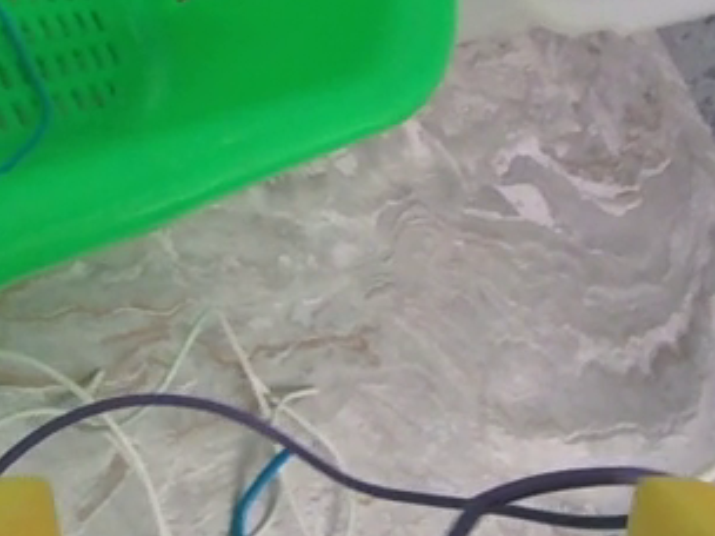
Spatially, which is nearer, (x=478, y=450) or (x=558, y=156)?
(x=478, y=450)

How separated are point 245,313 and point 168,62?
8.2 cm

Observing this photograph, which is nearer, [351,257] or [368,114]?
[368,114]

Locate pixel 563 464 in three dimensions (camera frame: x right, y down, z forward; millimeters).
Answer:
(79, 75, 367)

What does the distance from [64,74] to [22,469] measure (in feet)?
0.37

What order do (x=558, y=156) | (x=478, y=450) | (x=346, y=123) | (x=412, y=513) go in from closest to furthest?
1. (x=346, y=123)
2. (x=412, y=513)
3. (x=478, y=450)
4. (x=558, y=156)

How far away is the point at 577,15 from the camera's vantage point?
0.27 m

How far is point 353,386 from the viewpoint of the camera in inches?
12.07

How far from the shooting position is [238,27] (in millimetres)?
269

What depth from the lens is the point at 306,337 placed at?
299 mm

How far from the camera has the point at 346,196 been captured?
0.33 metres

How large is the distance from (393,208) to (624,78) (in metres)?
0.24

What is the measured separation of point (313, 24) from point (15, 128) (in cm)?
8.6

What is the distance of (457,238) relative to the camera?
0.37m

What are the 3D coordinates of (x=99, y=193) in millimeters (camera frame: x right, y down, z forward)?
(-42, -12, 149)

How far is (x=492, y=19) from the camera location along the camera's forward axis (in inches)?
10.34

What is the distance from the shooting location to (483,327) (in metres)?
0.36
